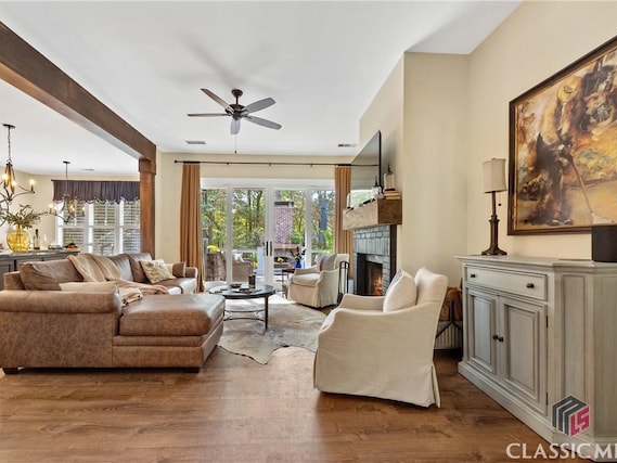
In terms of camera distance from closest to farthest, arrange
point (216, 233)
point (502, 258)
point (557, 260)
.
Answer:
1. point (557, 260)
2. point (502, 258)
3. point (216, 233)

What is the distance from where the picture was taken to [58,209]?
24.9 feet

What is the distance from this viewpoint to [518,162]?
267 cm

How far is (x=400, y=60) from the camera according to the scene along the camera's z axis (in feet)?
10.6

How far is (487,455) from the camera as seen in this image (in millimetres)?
1755

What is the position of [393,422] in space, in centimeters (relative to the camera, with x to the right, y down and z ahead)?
(51, 115, 203)

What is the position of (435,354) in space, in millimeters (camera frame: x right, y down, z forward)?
(1186, 1153, 3193)

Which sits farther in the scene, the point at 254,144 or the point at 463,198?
the point at 254,144

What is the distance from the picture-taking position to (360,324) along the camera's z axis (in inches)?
90.5

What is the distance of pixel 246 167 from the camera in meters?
6.69

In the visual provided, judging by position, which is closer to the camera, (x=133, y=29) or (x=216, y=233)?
(x=133, y=29)

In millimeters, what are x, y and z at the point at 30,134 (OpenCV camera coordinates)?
(-4291, -1490, 4953)

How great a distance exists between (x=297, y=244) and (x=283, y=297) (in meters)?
1.32

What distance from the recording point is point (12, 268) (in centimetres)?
405

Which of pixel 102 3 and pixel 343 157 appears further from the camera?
pixel 343 157

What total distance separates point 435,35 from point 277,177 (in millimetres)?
4230

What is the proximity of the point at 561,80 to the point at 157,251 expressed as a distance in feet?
20.5

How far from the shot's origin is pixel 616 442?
1.73 metres

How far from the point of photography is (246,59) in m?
3.15

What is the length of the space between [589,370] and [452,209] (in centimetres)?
180

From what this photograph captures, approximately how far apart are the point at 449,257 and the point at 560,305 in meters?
1.45

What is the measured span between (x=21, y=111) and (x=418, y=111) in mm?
4752

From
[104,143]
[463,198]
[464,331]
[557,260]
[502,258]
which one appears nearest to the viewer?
[557,260]
